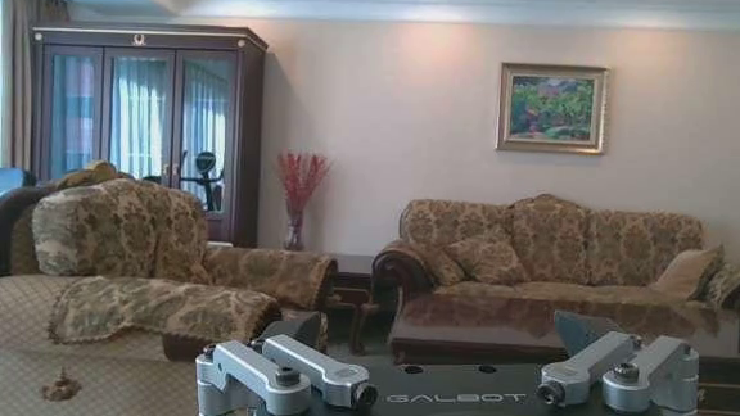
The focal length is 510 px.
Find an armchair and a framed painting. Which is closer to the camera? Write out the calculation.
Armchair: pixel (116, 315), depth ≈ 145.5 cm
Framed painting: pixel (551, 105), depth ≈ 378.2 cm
Depths: 145.5 < 378.2
Answer: armchair
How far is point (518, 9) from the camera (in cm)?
378.6
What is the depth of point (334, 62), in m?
3.87
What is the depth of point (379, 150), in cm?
386.9
